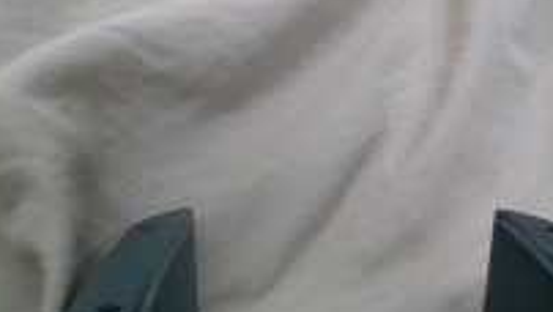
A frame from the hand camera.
Query: Which one is closer up, point [425, 149] or point [42, 165]?
Result: point [42, 165]
Query: From this vantage point, how far off is point [526, 198] (cm)? Roughly is fine.
Result: Estimated at 13 cm.
Query: What distance separates point [406, 83] from the camera (cm)? Roughly is fine.
Result: I'd estimate 14 cm.
Query: the depth at point [266, 234] (cm)? Roughly is fine.
Result: I'd say 10 cm.
Query: If I'm looking through this camera, how far away is point [78, 244] (cm)? Roughly is fine.
Result: The camera is 9 cm from point [78, 244].
Query: Estimate the distance from the camera to point [409, 34]. [cm] Roughly is fine.
Result: I'd say 16 cm.
